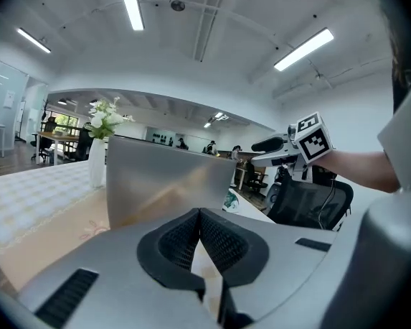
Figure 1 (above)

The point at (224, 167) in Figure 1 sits 0.32m from the camera.
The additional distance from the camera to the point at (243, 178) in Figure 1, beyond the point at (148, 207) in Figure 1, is 4.29m.
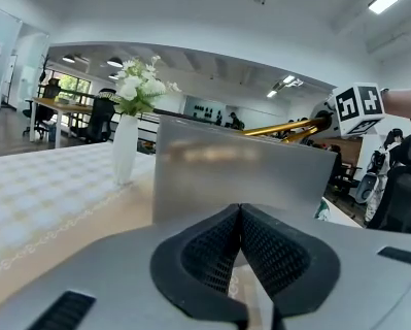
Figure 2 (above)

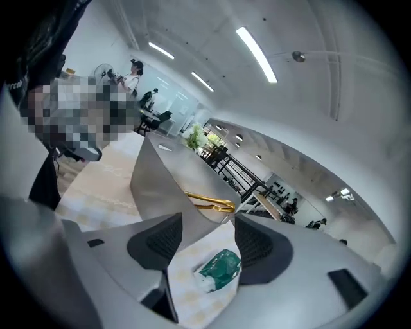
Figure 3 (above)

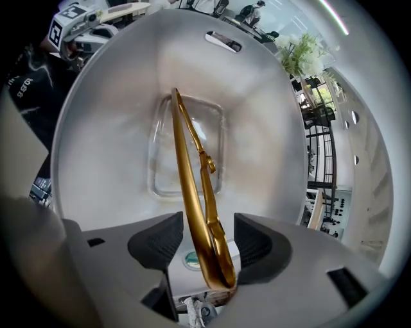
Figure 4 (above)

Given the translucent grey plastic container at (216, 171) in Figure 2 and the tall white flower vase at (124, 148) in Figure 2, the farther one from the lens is the tall white flower vase.
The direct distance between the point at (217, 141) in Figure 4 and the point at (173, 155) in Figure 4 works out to 0.15m.
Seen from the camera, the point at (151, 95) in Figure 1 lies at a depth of 2.49m.
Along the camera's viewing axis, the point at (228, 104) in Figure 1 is 2.97m out.
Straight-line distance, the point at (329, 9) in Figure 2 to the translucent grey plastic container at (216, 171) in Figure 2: 4.03m.
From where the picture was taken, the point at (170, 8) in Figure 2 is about 2.28m away.
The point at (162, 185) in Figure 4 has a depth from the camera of 0.24m.
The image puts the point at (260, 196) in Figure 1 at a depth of 3.85m.
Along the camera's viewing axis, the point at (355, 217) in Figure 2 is 2.11m out.
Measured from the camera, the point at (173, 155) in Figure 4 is 0.25m away.
